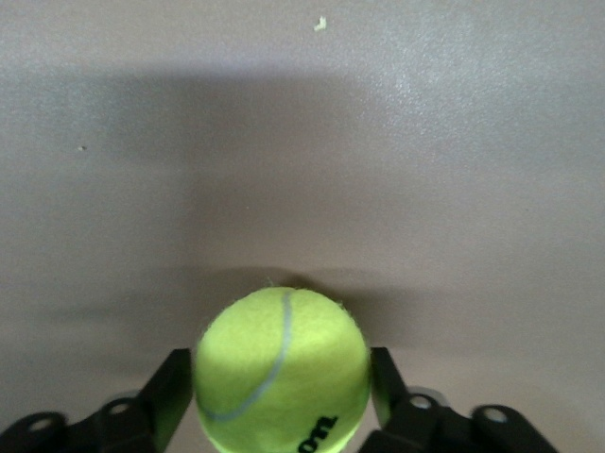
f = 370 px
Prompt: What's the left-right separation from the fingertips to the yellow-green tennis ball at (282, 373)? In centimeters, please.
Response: 0.3 cm to the right

